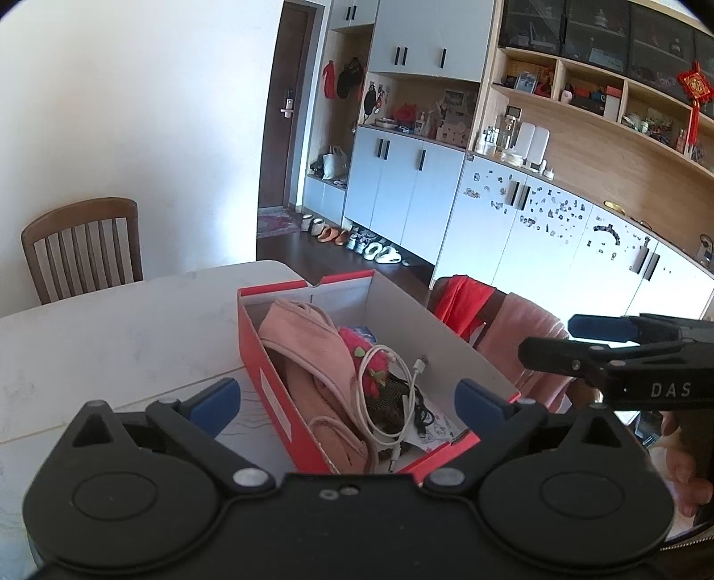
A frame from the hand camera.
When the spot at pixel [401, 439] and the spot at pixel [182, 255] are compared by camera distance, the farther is the spot at pixel [182, 255].
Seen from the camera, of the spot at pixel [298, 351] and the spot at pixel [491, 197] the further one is the spot at pixel [491, 197].
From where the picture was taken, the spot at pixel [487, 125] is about 1.68 metres away.
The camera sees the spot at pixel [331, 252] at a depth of 2.53 metres.
